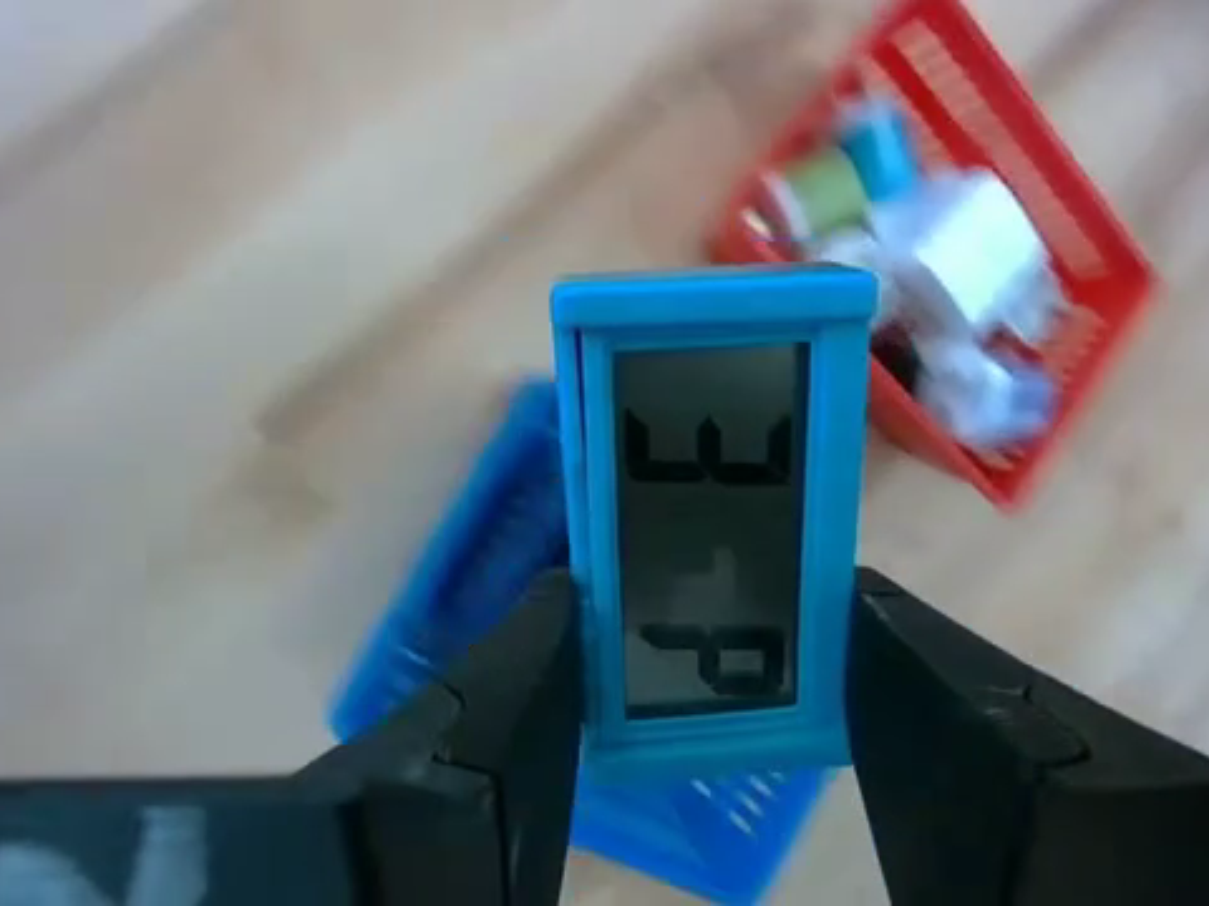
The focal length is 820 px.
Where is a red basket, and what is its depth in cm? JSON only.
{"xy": [928, 59], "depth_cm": 28.4}
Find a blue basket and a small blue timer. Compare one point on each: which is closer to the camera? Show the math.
Blue basket: pixel (698, 831), depth ≈ 28.4 cm
Small blue timer: pixel (711, 356), depth ≈ 9.1 cm
Compare the depths: 9.1 < 28.4
Answer: small blue timer
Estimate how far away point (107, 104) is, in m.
0.23
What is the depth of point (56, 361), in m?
0.23
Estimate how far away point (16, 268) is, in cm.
22.7
